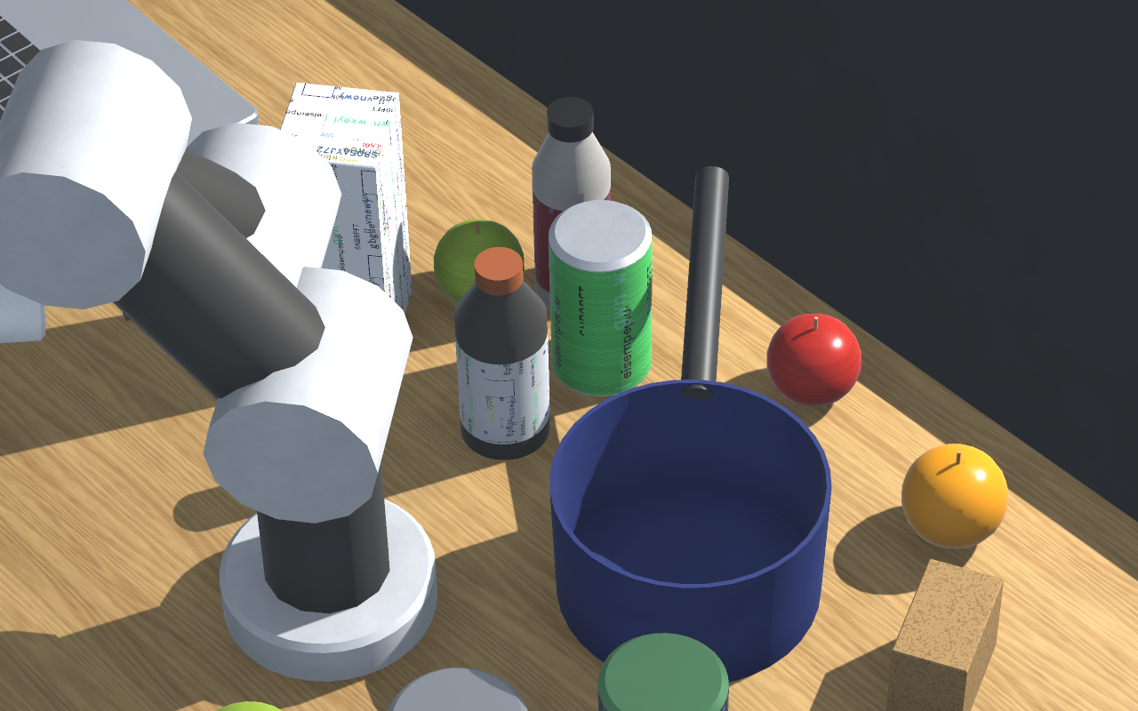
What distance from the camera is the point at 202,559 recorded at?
2.092m

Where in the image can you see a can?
(600,297)

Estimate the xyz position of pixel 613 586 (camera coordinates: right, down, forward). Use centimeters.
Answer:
(2.6, 13.6, 196.7)

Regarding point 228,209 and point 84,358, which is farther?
point 84,358

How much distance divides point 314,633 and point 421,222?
40.2 centimetres

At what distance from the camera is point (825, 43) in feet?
8.047

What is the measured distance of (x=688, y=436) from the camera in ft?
6.872

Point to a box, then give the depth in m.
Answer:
(945, 640), 1.956 m

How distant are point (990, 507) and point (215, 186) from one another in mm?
525

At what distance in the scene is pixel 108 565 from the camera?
2.090 m

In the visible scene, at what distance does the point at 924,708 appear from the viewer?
1976 millimetres

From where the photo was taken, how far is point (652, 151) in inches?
106.64

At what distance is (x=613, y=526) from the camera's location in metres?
2.101

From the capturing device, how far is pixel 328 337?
189.8 centimetres

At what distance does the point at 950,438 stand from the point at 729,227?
0.559 m

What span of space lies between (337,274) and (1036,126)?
60.8 cm

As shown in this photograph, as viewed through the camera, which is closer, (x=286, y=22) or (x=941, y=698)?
(x=941, y=698)

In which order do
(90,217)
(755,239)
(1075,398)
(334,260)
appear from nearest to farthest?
(90,217)
(334,260)
(1075,398)
(755,239)

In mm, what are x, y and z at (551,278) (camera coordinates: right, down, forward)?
(-11, -49, 2136)
